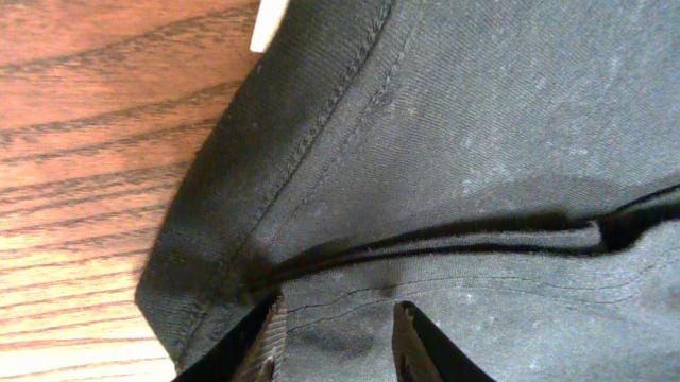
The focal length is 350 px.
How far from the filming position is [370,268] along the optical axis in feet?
0.333

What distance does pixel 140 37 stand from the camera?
0.224 feet

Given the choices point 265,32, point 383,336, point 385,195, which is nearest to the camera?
point 265,32

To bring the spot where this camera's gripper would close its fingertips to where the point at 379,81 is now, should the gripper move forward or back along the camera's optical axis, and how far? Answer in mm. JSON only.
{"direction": "back", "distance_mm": 18}

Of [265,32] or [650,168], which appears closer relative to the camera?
[265,32]

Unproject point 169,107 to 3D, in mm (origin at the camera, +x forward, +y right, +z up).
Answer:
(75, -38, 18)

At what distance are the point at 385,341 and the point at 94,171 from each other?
0.099m

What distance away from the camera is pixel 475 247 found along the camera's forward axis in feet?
0.349

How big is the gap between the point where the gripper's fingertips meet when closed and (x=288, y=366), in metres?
0.036

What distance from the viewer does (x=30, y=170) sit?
7.6 centimetres

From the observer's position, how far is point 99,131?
7.5 cm

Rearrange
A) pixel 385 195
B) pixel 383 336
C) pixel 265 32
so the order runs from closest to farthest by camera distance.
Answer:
1. pixel 265 32
2. pixel 385 195
3. pixel 383 336

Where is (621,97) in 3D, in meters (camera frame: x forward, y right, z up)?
(0.092, 0.076, 0.026)

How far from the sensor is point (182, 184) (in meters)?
0.083

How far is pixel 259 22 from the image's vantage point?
71mm

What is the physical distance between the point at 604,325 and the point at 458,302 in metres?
0.065

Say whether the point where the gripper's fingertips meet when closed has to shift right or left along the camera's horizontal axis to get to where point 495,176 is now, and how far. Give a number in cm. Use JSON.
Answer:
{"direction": "right", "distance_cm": 4.5}

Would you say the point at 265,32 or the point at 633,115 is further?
the point at 633,115

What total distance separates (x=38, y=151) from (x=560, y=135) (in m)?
0.128

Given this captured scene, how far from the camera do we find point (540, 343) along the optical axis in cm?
13.1

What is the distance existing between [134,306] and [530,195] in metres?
0.120

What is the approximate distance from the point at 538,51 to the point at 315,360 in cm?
11.2

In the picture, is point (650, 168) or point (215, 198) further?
point (650, 168)

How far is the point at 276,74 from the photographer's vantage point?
7.4 centimetres

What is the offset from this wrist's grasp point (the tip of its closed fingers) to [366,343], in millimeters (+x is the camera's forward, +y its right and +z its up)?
(21, 9, -17)

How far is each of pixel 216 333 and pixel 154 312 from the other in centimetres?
1.8

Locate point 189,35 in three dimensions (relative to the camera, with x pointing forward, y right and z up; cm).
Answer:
(7.0, -3.1, 3.2)
